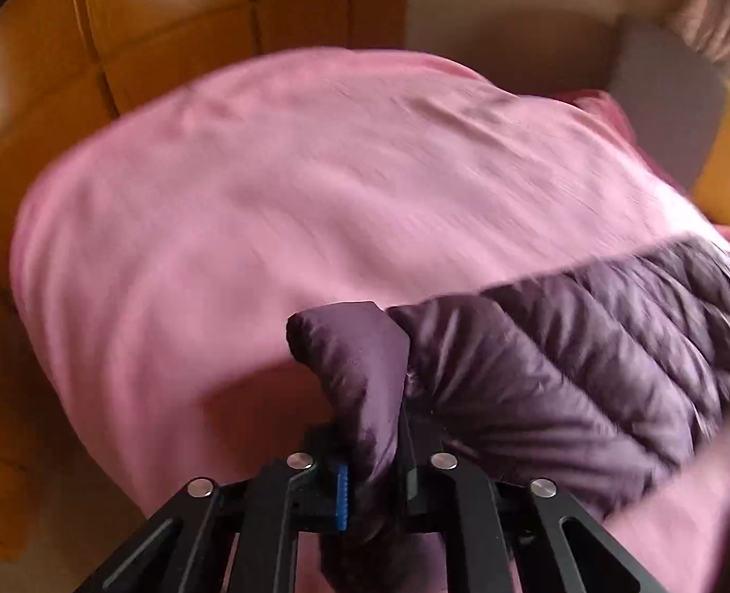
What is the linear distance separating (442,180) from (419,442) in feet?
0.62

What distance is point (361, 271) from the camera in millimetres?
169

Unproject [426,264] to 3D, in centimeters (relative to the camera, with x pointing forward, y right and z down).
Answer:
(17.3, 3.3, -1.8)

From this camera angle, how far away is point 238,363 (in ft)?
0.45

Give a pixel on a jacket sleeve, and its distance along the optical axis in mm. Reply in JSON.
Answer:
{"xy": [361, 369], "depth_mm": 92}

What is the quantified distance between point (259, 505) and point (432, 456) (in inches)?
1.77

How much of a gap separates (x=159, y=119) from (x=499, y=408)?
436 mm

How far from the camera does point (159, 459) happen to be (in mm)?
109

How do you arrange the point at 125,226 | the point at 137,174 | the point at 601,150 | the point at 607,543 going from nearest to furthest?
1. the point at 607,543
2. the point at 125,226
3. the point at 137,174
4. the point at 601,150

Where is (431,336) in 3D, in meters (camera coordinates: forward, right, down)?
(0.126, 0.027, 0.016)

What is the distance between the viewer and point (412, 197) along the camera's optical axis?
0.21 meters

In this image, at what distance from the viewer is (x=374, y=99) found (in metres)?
0.30

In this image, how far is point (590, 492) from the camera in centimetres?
8.9

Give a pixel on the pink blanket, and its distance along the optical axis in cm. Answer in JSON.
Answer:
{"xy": [267, 206], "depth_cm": 20.1}

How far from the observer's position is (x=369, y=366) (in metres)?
0.09

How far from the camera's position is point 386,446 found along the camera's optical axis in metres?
0.08

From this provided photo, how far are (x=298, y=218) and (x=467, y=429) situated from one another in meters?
0.15

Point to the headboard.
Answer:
[665,101]

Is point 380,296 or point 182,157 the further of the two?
point 182,157
